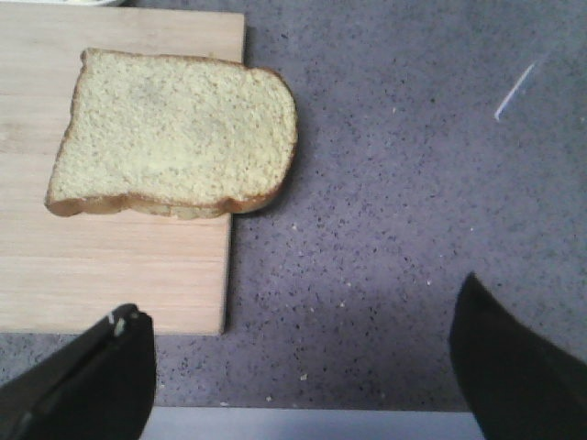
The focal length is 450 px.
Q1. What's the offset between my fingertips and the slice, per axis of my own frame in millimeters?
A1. Left by 73 mm / up by 14 mm / forward by 183 mm

